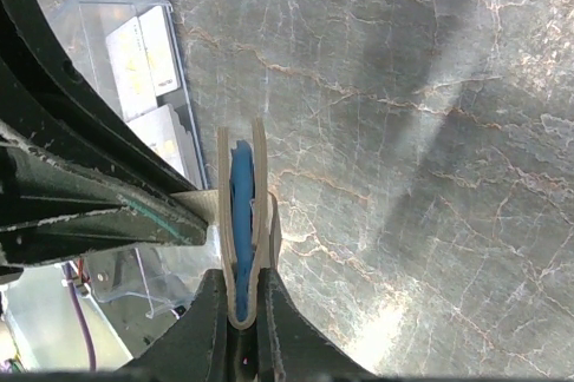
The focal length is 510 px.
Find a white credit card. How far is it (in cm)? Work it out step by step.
Position in the image: (154, 18)
Endpoints: (150, 9), (167, 92)
Size in pixels = √((167 - 150)² + (92 - 9)²) = 85 px
Real size ≈ 5.5 cm
Distance = focal length · real size / size in pixels = 510 · 5.5 / 85 = 33.0 cm
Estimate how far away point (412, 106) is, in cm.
21.5
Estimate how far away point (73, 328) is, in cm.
65.9
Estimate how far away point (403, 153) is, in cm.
22.4
